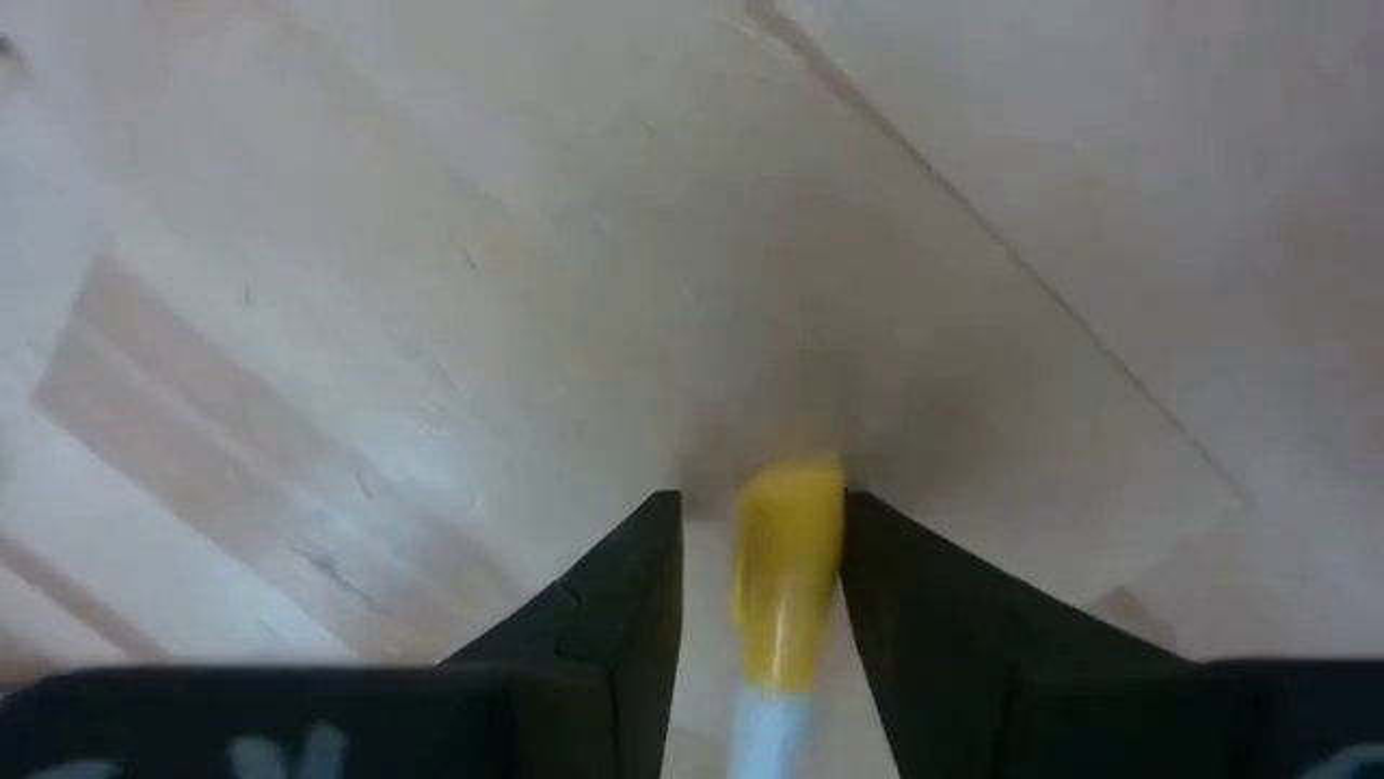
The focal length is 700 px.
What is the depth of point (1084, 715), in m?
0.050
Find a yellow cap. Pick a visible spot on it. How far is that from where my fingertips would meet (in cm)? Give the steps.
Where the fingertips would meet: at (762, 512), depth ≈ 10.9 cm
Yellow cap: at (794, 494), depth ≈ 9.1 cm
Ahead = object depth - fingertip depth = 9.1 - 10.9 = -1.8 cm
Right of the fingertips ≈ 0.2 cm
Down from the fingertips ≈ -0.5 cm
Total distance = √(ahead² + right² + down²) = √((-1.8)² + 0.2² + (-0.5)²) = 1.9 cm
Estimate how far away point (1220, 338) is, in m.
0.078
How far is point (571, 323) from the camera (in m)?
0.085
